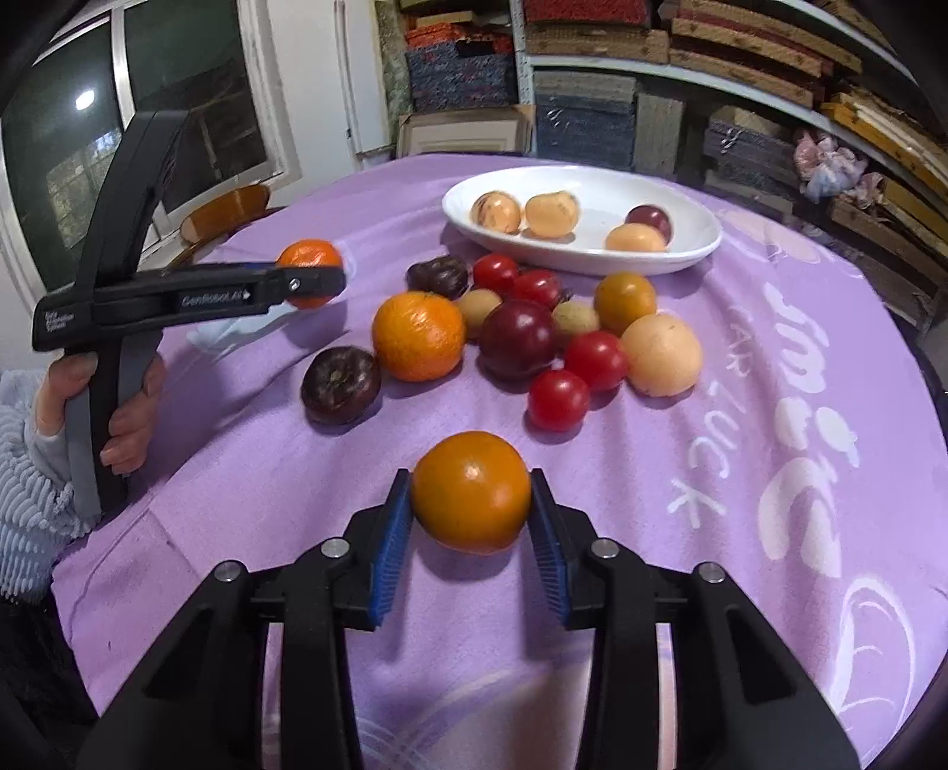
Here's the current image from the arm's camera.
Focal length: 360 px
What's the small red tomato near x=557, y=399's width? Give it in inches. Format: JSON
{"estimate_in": 1.0}
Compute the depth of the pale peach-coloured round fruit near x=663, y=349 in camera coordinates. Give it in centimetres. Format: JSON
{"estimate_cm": 15.6}
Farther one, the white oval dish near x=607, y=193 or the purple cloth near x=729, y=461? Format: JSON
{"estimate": "white oval dish"}
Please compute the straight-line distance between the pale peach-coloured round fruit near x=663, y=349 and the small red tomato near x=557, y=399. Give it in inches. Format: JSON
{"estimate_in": 2.4}
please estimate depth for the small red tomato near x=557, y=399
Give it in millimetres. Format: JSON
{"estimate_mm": 150}
